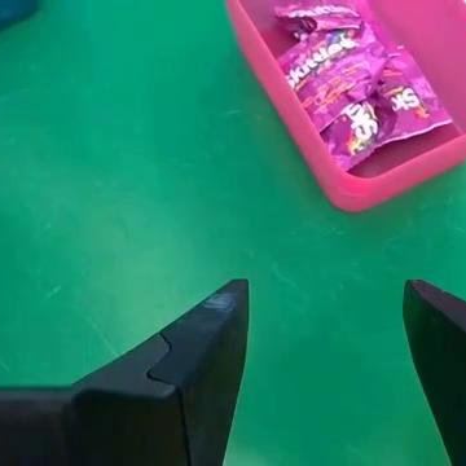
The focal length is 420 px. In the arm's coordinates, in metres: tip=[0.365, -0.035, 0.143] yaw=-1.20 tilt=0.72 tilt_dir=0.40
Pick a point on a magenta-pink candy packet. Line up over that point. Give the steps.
Magenta-pink candy packet: at (332, 65)
Going straight down, the gripper lands at: (320, 352)
Gap right in the picture ≈ 0.010 m
Gap up in the picture ≈ 0.177 m
Picture right, in the arm's axes = (cos(yaw), sin(yaw)) = (cos(-1.20), sin(-1.20)) = (0.362, -0.932)
Picture up, in the arm's axes = (-sin(yaw), cos(yaw)) = (0.932, 0.362)
Move = gap right × picture right + gap up × picture up = 0.010 × (0.362, -0.932) + 0.177 × (0.932, 0.362) = (0.169, 0.055) m
Goal = tip + move = (0.365, -0.035) + (0.169, 0.055) = (0.534, 0.020) m
Distance to move = √(0.169² + 0.055²) = 0.178 m
Lined up before the move (within 0.02 m)? 0.178 ≥ 0.02, so no
